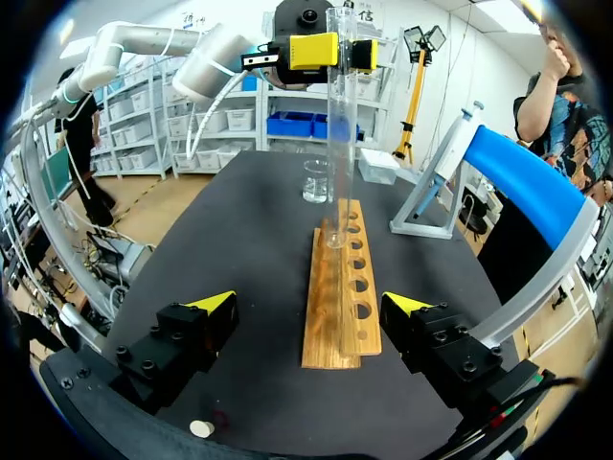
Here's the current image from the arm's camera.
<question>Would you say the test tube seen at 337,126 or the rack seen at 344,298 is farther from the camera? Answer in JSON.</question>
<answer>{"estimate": "rack"}</answer>
